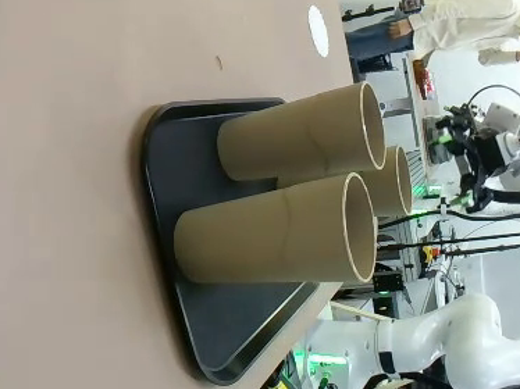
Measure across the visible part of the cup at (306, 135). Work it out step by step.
Actual size ≈ 16.8 cm
Edge pixels: (219, 150), (381, 123)
Size in the image = √((381 - 219)² + (150 - 123)²) = 164 px
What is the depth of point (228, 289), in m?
0.497
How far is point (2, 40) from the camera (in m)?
0.247
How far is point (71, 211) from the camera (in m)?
0.310
